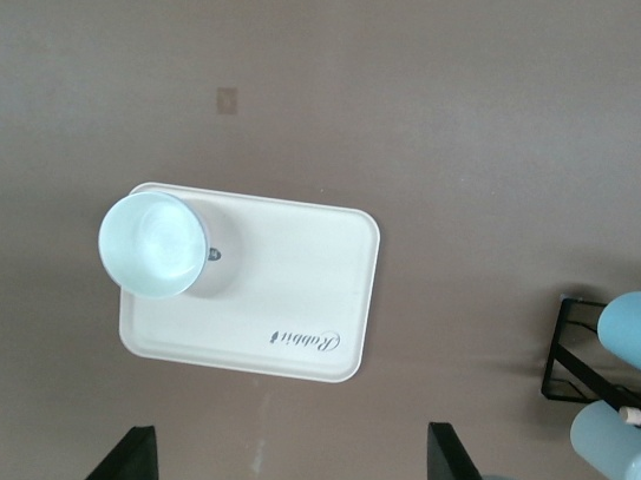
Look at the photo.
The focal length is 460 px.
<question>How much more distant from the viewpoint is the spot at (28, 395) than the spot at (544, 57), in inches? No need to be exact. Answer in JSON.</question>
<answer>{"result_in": 3}</answer>
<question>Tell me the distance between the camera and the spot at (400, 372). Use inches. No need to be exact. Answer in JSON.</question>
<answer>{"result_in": 23}</answer>
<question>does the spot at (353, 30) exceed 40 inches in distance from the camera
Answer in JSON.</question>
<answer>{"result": false}</answer>
